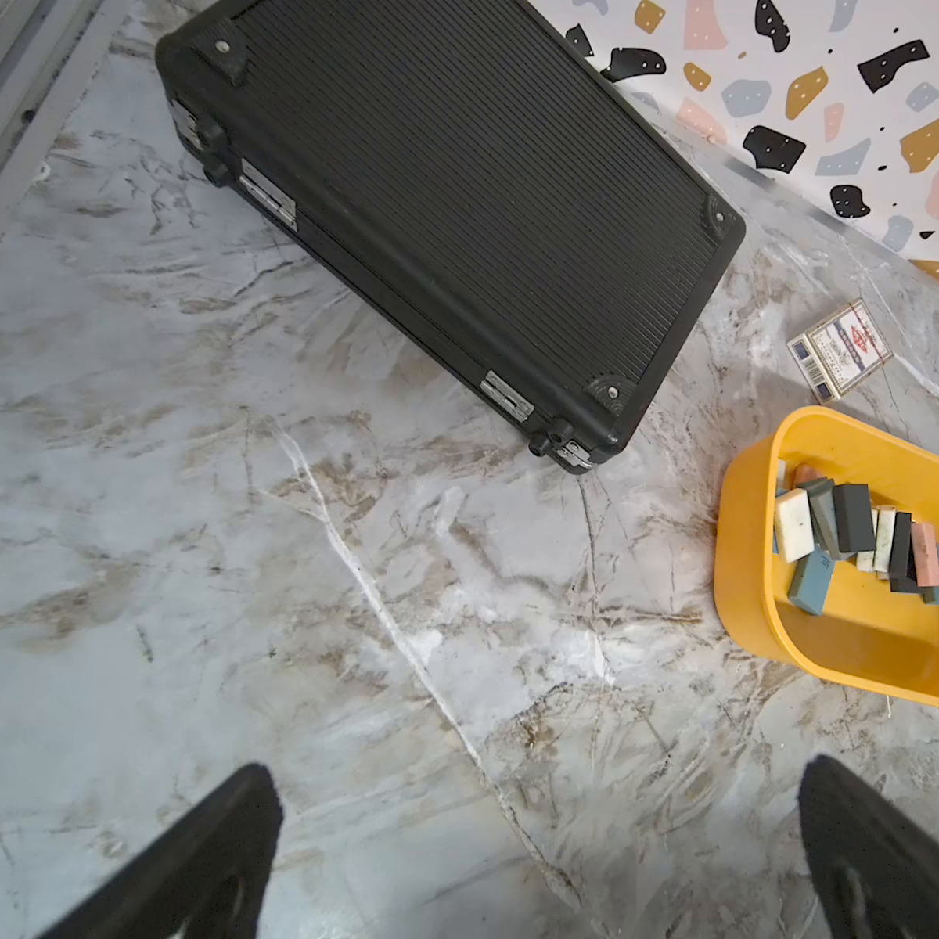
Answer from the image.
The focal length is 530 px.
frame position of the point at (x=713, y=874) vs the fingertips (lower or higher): Lower.
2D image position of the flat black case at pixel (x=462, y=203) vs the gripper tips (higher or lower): Higher.
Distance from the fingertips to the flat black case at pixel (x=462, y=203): 0.28 m.
